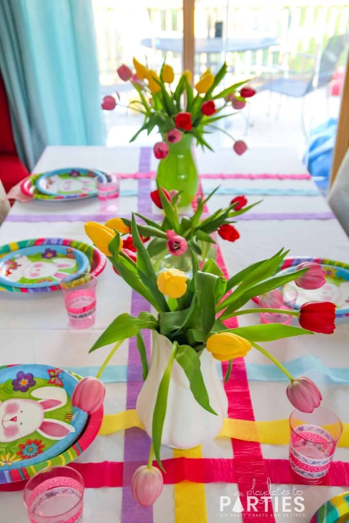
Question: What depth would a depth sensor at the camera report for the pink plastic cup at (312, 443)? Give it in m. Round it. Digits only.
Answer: 1.2

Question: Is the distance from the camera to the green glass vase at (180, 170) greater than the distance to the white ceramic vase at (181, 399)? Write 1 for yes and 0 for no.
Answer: 1

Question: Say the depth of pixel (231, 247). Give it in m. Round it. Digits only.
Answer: 1.8

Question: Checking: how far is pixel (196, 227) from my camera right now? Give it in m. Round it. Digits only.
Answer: 1.5

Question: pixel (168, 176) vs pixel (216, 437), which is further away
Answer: pixel (168, 176)

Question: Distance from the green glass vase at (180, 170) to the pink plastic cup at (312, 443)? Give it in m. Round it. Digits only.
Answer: 0.9

